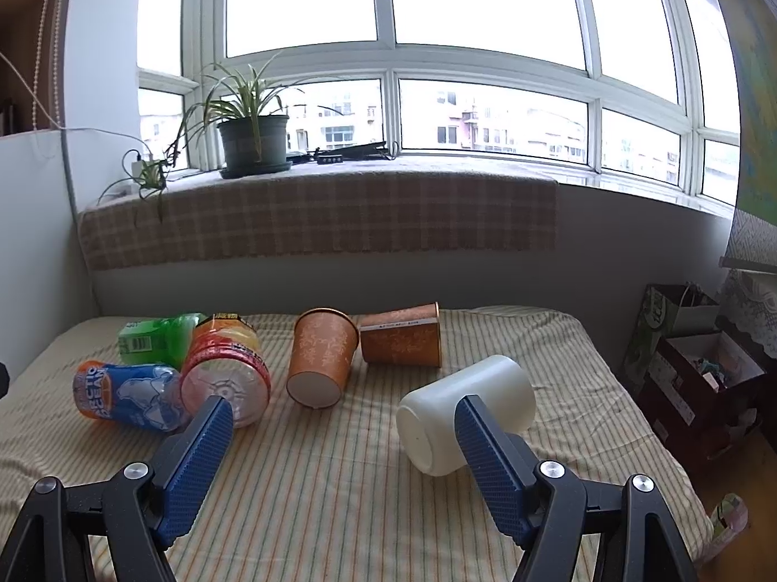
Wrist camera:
(1) Would 'it's to the left of the orange paper cup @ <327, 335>' be a correct hint for locating the green bottle @ <154, 340> in this photo?
Solution: yes
(2) Suppose the image is cut in two down the middle and only the left piece is saved. Is the green bottle @ <154, 340> in the saved piece?
Solution: yes
